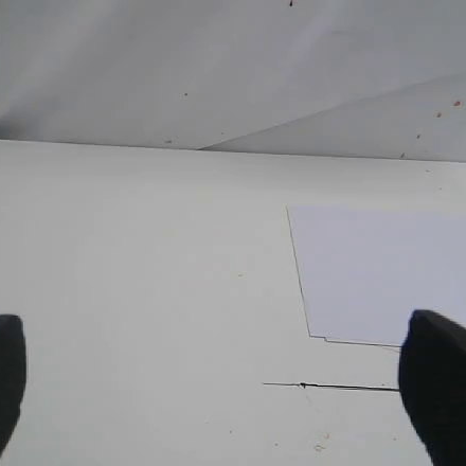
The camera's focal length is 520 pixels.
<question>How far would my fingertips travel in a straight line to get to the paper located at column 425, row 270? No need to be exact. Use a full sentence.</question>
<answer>The straight-line distance between the gripper tips and the paper located at column 425, row 270 is 42 cm.</answer>
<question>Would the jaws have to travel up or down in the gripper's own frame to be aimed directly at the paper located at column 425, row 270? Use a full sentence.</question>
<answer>In the gripper frame, the vertical direction toward the paper located at column 425, row 270 is down.</answer>
